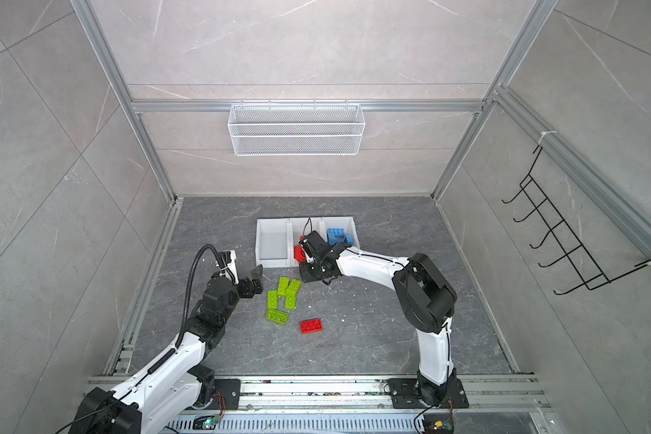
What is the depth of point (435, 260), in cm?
102.8
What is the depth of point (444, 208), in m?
1.252
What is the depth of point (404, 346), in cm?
83.8
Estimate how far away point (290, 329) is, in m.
0.864
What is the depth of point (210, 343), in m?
0.610
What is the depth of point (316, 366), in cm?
79.9
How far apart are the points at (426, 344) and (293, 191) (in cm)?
82.8
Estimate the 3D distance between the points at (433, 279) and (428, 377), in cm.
27.4
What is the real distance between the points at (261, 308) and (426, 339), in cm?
50.4
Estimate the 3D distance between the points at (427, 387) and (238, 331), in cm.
53.2
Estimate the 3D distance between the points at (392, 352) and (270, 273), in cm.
45.8
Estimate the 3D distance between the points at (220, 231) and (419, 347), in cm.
79.2
